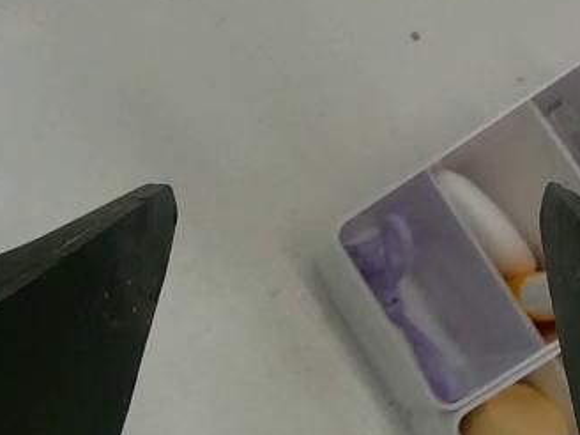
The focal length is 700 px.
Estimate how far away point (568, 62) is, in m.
0.464
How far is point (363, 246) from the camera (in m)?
0.318
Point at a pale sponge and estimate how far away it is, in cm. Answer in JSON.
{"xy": [478, 213], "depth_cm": 31.1}
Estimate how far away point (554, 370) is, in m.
0.294
